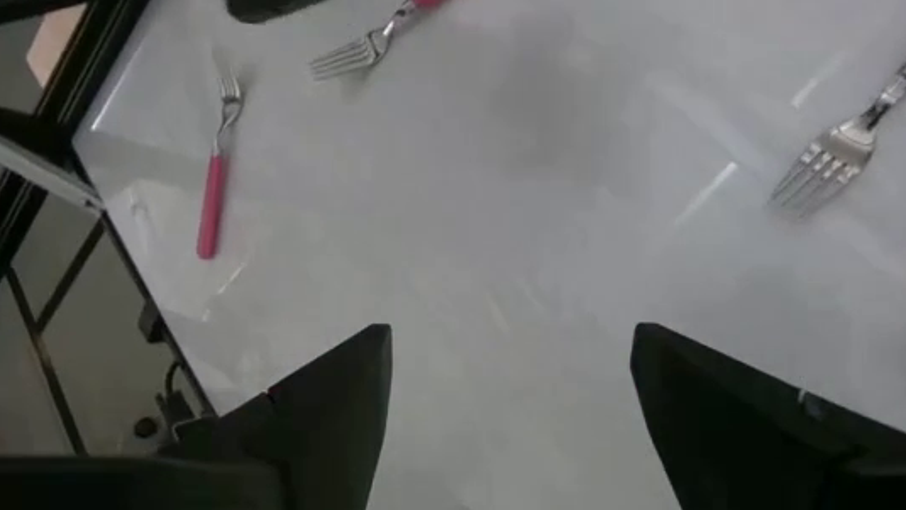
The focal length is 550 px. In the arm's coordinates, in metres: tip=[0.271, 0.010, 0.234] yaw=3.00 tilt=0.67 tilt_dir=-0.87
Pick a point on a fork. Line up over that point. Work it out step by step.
Fork: at (359, 55)
Spot straight below the gripper: (686, 307)
Gap right in the picture ≈ -0.241 m
Gap up in the picture ≈ 0.199 m
Picture right, in the arm's axes = (cos(yaw), sin(yaw)) = (cos(3.00), sin(3.00)) = (-0.990, 0.141)
Picture up, in the arm's axes = (-sin(yaw), cos(yaw)) = (-0.141, -0.990)
Move = gap right × picture right + gap up × picture up = -0.241 × (-0.990, 0.141) + 0.199 × (-0.141, -0.990) = (0.211, -0.231) m
Goal = tip + move = (0.271, 0.010) + (0.211, -0.231) = (0.482, -0.221) m
Length of the move = √(0.211² + (-0.231)²) = 0.313 m
Lined up before moving (within 0.02 m)? 0.313 ≥ 0.02, so no
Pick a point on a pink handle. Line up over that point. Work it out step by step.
Pink handle: at (430, 0)
Spot straight below the gripper: (686, 307)
Gap right in the picture ≈ -0.173 m
Gap up in the picture ≈ 0.226 m
Picture right, in the arm's axes = (cos(yaw), sin(yaw)) = (cos(3.00), sin(3.00)) = (-0.990, 0.141)
Picture up, in the arm's axes = (-sin(yaw), cos(yaw)) = (-0.141, -0.990)
Move = gap right × picture right + gap up × picture up = -0.173 × (-0.990, 0.141) + 0.226 × (-0.141, -0.990) = (0.139, -0.248) m
Goal = tip + move = (0.271, 0.010) + (0.139, -0.248) = (0.410, -0.238) m
Length of the move = √(0.139² + (-0.248)²) = 0.284 m
Lined up before moving (within 0.02 m)? 0.284 ≥ 0.02, so no
